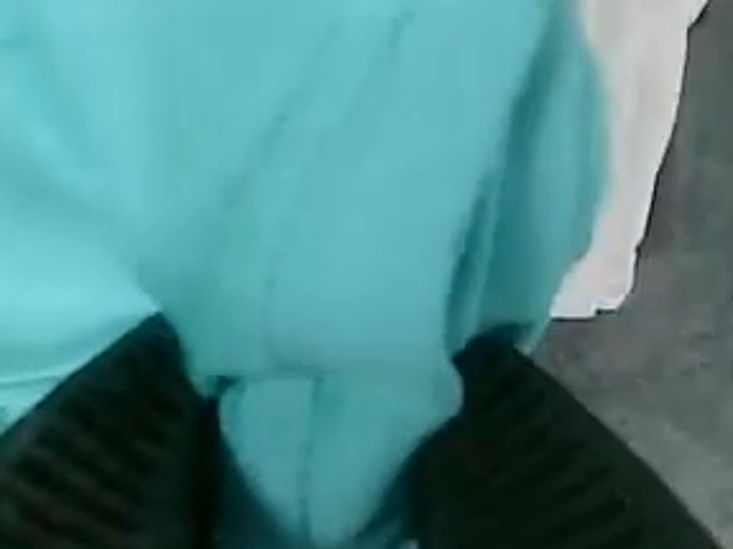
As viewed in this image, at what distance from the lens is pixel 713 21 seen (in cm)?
24.1

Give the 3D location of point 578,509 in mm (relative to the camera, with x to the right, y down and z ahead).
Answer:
(18, 20, 101)

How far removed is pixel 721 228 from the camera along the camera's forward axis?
0.836ft

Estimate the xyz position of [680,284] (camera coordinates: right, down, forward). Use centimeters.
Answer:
(6.9, 0.2, 25.8)

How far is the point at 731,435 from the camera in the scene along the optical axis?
0.886 feet

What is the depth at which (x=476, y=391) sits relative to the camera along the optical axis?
0.390ft

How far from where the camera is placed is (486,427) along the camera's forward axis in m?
0.113

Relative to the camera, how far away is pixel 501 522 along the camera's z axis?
100 millimetres

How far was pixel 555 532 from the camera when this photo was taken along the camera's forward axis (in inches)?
3.87

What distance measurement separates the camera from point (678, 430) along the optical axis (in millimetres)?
269

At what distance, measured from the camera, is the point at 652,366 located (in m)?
0.263

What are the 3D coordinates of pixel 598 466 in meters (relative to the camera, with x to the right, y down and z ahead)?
(0.021, 0.017, 0.105)
